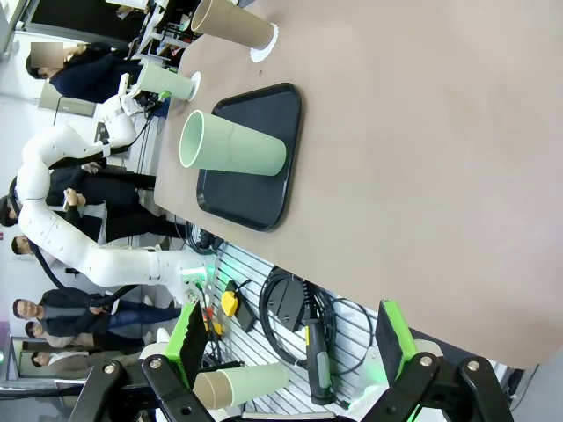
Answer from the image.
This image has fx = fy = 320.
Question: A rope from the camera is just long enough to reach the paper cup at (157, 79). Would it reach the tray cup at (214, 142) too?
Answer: yes

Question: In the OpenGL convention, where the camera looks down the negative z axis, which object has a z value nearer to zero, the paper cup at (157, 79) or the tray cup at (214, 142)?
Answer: the tray cup

